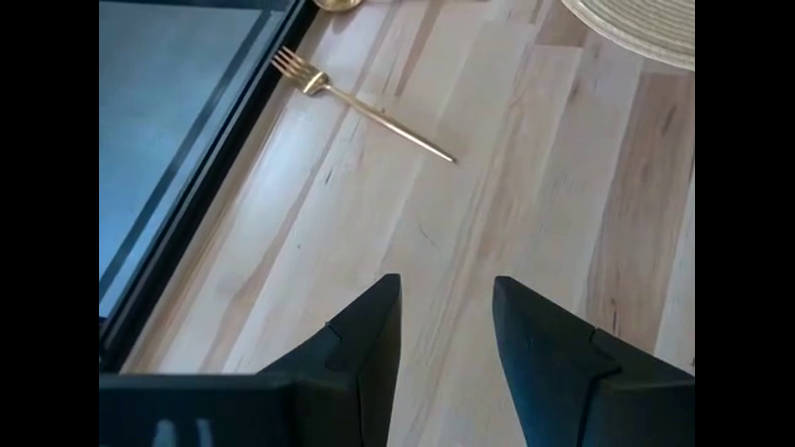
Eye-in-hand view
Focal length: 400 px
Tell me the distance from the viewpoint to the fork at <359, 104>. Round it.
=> 36 centimeters
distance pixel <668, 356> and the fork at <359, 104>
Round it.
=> 29 centimeters
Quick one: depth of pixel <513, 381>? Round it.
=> 9 centimeters
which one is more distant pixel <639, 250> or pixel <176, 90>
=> Pixel <176, 90>
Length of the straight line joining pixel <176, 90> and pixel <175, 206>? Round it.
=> 193 centimeters
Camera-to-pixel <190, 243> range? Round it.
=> 36 centimeters
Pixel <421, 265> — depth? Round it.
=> 28 centimeters
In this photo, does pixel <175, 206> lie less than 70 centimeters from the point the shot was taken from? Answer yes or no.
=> Yes
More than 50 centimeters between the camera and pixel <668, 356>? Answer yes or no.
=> No
